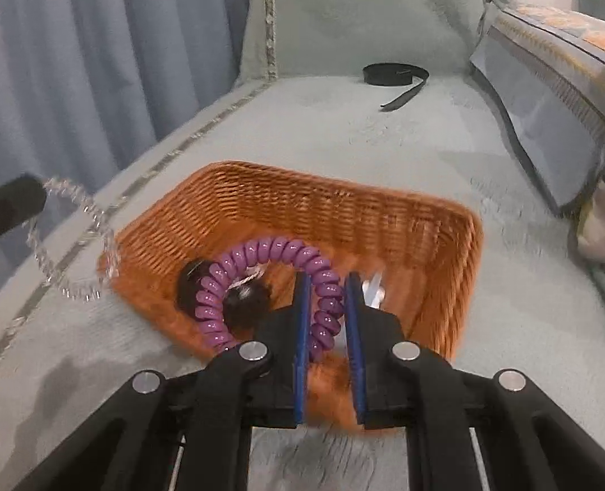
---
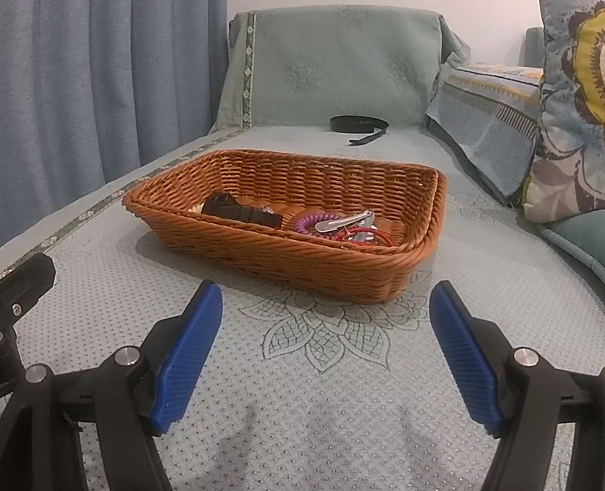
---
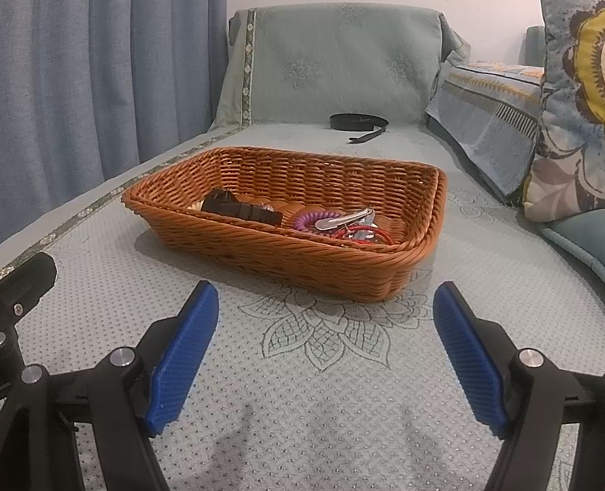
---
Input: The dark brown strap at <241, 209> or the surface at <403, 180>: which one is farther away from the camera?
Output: the surface at <403, 180>
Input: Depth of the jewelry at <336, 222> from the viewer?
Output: 310 millimetres
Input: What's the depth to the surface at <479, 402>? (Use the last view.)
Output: 72 millimetres
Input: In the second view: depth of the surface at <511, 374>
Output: 68 millimetres
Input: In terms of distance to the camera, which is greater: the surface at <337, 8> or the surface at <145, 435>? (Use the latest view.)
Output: the surface at <337, 8>
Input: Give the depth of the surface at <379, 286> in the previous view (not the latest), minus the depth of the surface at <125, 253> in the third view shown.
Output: -94 millimetres
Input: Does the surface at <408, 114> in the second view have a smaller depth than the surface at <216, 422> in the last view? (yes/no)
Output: no
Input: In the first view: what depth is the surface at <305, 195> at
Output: 329 millimetres
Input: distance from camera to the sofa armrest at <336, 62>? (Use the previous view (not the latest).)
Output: 1050 millimetres
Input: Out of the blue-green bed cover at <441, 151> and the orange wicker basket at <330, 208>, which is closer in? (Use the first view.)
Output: the orange wicker basket
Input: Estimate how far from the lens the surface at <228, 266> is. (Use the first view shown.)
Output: 129 millimetres
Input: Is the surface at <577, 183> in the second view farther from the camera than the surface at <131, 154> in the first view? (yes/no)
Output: no
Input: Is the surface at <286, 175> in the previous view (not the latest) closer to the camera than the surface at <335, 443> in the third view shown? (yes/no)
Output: no
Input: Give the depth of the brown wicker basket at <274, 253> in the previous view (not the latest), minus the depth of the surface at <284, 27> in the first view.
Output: -679 millimetres
